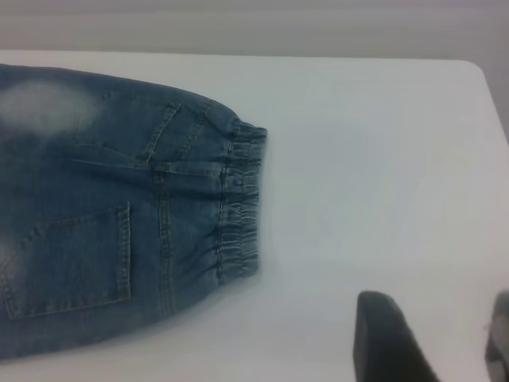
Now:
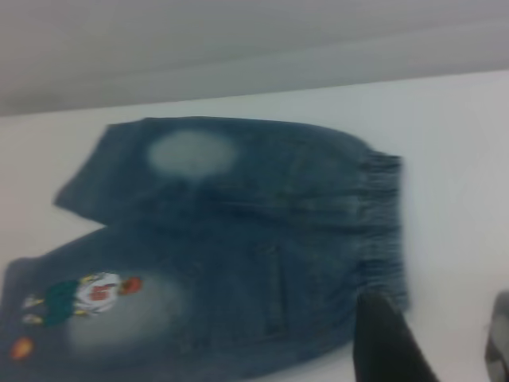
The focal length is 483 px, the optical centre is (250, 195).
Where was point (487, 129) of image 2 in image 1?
[344, 111]
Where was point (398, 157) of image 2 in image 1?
[263, 130]
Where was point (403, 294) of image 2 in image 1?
[254, 257]
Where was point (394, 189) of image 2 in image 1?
[257, 159]
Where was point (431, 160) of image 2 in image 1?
[292, 135]
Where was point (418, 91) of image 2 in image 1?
[287, 70]
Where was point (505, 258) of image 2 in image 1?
[348, 228]
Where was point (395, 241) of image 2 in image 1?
[252, 208]
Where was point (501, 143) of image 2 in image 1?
[355, 125]
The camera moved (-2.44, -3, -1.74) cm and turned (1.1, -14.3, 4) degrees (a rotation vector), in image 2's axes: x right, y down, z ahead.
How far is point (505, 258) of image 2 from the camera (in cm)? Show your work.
In image 1: (348, 228)
Lens distortion: small
With the camera's turn undone = (348, 228) rotated by (-1.1, 14.3, -4) degrees = (486, 229)
Shift in y = 229 − 258 = -29 px
Pixels from centre = 229 − 195 = 34 px
Depth = (focal length × move down − pixels from centre × move ahead) / shift = (483 × (-3) − 34 × (-1.74)) / (-29) = (-1449 − (-59.16)) / (-29) = -1389.84 / (-29) = 47.9 cm
